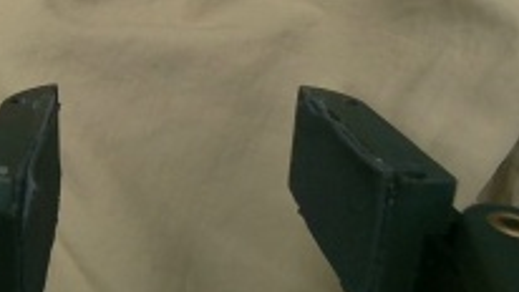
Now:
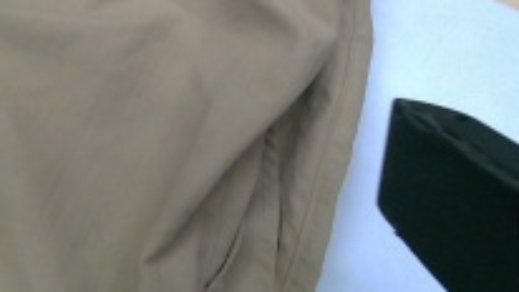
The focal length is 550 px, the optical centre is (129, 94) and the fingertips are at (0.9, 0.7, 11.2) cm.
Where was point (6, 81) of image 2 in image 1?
[100, 126]
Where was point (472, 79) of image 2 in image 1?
out of view
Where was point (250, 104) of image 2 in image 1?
[462, 138]
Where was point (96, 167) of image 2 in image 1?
[232, 238]
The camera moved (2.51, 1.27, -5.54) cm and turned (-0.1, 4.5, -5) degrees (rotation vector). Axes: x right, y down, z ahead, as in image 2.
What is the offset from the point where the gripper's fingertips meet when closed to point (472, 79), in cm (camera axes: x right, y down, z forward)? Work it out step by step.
Match in image 1: out of view, so can't triangulate
Estimated depth ~ 24.3 cm
Right of the camera ~ 15.3 cm
Down from the camera ~ -0.7 cm
From the fingertips = (right, down, depth) - fingertips = (15.3, -0.7, 24.3) - (0.9, 0.7, 11.2) = (14.4, -1.4, 13.1) cm
Between the fingers? no
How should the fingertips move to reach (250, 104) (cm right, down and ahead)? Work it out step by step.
Match in image 1: (462, 138)
Lens distortion: small
Corrected for the turn = (462, 138) rotated by (0.1, -4.5, 5) degrees = (401, 161)
Disparity in x = 401 - 250 = 151 px
Pixels from centre = 401 - 129 = 272 px
Depth = (focal length * move right - pixels from centre * move ahead) / disparity = (550 * 2.51 - 272 * (-5.54)) / 151 = (1380.5 - (-1506.88)) / 151 = 2887.38 / 151 = 19.1 cm
Right of the camera = (x - centre x) * depth / focal length = (250 - 129) * 19.1 / 550 = 4.2 cm
Down from the camera = (y - centre y) * depth / focal length = (104 - 94) * 19.1 / 550 = 0.3 cm
From the fingertips = (right, down, depth) - fingertips = (4.2, 0.3, 19.1) - (0.9, 0.7, 11.2) = (3.3, -0.4, 7.9) cm
Between the fingers? no
